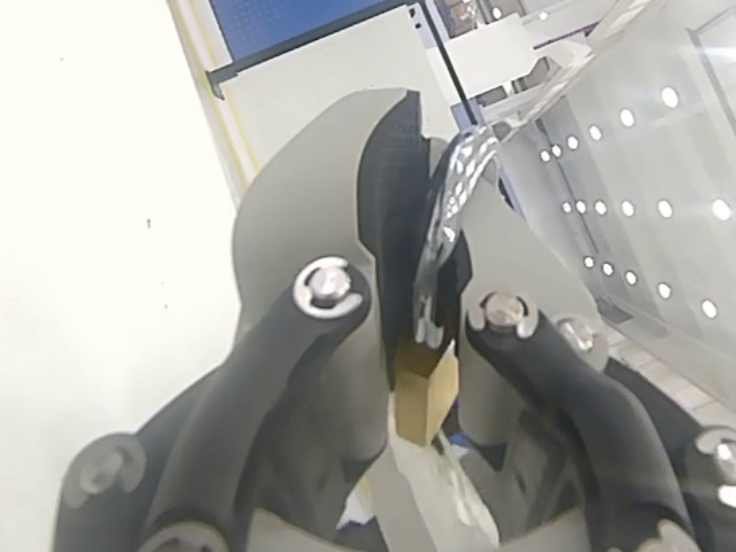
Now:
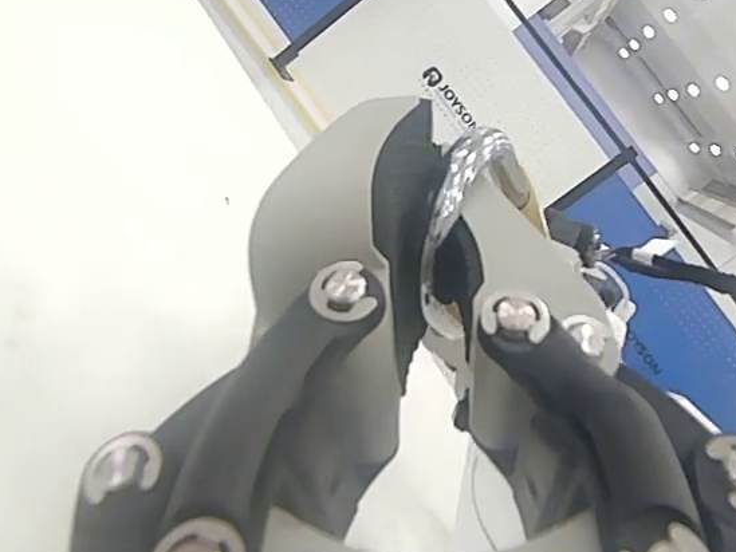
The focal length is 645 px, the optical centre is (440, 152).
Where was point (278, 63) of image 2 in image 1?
[213, 78]
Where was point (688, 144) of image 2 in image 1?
[584, 257]
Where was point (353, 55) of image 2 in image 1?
[290, 91]
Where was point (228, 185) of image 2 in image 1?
[154, 206]
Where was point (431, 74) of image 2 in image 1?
hidden
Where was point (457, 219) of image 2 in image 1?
moved
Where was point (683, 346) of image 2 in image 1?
hidden
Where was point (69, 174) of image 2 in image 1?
out of view
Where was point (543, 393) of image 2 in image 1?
on the gripper
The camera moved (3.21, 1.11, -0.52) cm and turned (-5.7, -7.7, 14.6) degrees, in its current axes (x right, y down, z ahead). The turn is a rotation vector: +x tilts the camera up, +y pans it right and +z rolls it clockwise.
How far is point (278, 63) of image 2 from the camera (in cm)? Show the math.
Same point in image 1: (213, 78)
Lens distortion: small
Without the rotation = (213, 78) rotated by (5.7, 7.7, -14.6) degrees = (285, 64)
Parallax in x = 285 - 278 = 7 px, too small to triangulate
Estimated depth ≈ 327.4 cm
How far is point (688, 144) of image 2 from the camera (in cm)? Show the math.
Same point in image 1: (584, 257)
Lens distortion: small
Without the rotation = (584, 257) rotated by (5.7, 7.7, -14.6) degrees = (691, 144)
Parallax in x = 691 - 688 = 3 px, too small to triangulate
Estimated depth ≈ 678.5 cm
